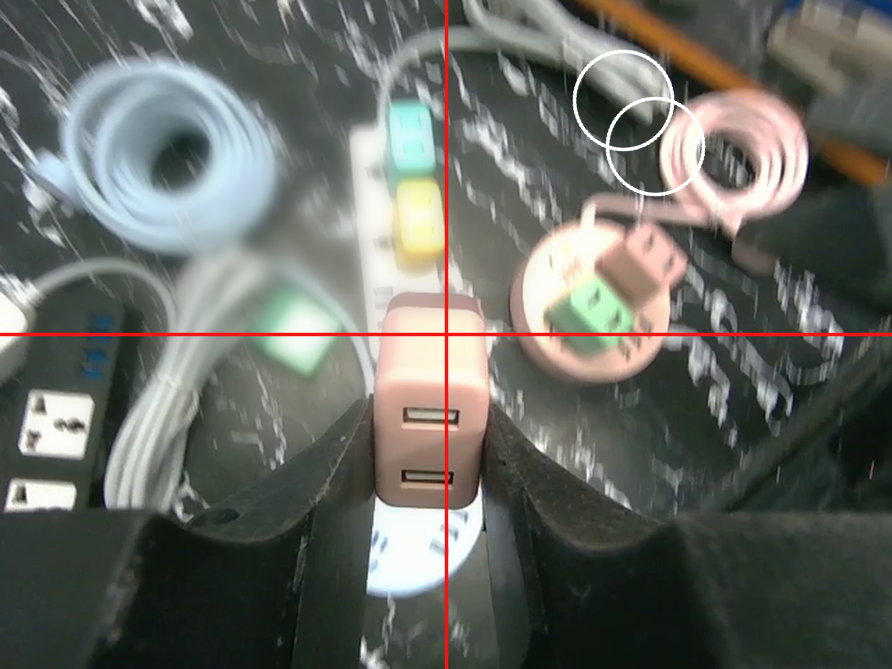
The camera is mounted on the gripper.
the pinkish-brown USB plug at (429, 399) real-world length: 5.4 cm
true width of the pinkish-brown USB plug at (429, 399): 2.5 cm
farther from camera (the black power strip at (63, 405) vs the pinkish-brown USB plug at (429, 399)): the black power strip
